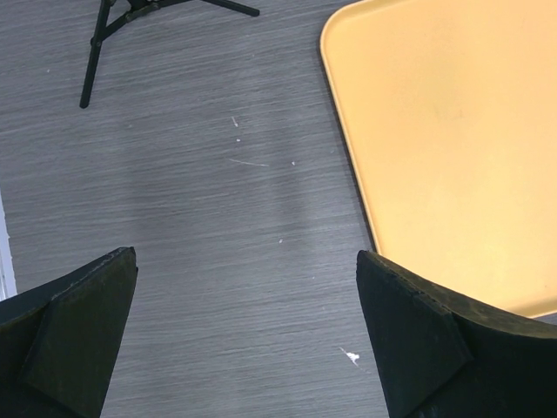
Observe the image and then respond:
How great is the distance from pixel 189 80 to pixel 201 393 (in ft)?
0.99

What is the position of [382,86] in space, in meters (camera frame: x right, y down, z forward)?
(0.094, -0.111, 0.347)

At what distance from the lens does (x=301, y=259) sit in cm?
35.4

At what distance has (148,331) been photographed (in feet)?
1.17

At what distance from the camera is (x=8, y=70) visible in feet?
1.15

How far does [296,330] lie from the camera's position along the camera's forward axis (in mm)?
356

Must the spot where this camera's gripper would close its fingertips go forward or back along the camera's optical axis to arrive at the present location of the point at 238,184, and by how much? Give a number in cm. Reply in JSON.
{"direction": "forward", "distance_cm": 20.4}

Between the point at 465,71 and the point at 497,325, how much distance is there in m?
0.33

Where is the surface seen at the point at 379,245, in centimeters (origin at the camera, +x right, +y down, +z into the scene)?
(9.2, 3.3, 35.0)

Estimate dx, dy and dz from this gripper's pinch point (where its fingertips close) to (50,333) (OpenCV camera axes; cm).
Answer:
(-3.9, 1.0, -6.6)

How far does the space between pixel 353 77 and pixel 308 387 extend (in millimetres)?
291

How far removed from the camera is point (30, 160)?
0.35 meters

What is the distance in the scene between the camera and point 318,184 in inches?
13.85

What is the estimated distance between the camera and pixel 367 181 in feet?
1.15

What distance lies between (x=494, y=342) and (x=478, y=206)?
316 mm

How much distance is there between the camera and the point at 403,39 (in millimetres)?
346

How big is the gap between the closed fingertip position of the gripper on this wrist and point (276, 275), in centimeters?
21.1

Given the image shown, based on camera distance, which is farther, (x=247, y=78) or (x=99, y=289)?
(x=247, y=78)

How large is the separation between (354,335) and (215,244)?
15.6cm

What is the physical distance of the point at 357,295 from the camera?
1.163 feet

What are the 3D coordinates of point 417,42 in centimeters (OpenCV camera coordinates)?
(12.4, -15.0, 34.6)

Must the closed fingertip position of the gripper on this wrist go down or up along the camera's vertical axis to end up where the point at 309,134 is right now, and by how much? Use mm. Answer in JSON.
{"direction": "up", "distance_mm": 87}

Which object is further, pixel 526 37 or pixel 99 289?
pixel 526 37

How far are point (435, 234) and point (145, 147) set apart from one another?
281mm

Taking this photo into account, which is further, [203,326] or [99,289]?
[203,326]
